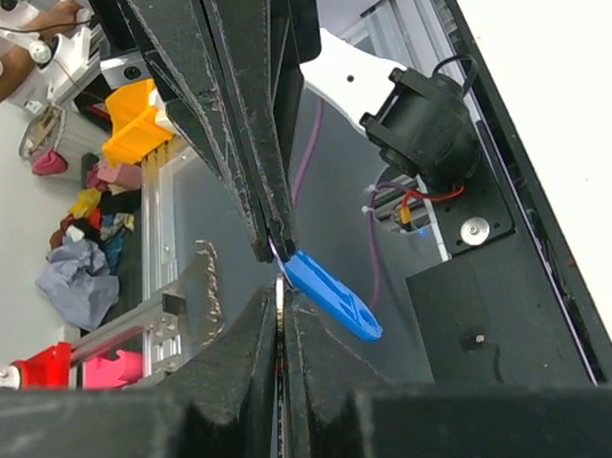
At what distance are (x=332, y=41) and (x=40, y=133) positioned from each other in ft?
8.16

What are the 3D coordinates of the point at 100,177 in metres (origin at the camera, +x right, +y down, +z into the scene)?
(-0.987, -0.247, 2.489)

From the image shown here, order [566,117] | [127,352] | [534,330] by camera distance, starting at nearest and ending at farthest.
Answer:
[534,330]
[566,117]
[127,352]

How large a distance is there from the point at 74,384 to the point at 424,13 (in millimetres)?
807

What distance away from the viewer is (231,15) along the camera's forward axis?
130 millimetres

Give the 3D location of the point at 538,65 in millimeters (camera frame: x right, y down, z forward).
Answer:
(241, -170, 551)

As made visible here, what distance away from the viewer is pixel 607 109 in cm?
49.3

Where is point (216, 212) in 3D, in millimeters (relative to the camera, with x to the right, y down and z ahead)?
(-138, -26, 809)

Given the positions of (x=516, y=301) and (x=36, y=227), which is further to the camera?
(x=36, y=227)

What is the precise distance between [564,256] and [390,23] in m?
0.39

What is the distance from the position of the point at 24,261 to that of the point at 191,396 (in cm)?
253.8

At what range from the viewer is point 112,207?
98.94 inches

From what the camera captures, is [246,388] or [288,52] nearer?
[246,388]

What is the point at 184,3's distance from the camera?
0.423 feet

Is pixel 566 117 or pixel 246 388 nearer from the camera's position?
pixel 246 388

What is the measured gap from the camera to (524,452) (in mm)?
32

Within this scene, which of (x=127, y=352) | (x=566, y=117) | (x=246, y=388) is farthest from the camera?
(x=127, y=352)

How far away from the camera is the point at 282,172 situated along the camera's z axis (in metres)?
0.14

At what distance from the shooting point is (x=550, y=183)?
19.86 inches

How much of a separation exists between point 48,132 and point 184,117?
266.2 centimetres

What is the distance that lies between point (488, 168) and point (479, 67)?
13.5 cm

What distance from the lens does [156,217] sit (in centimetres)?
91.2

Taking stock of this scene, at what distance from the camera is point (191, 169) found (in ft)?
2.91
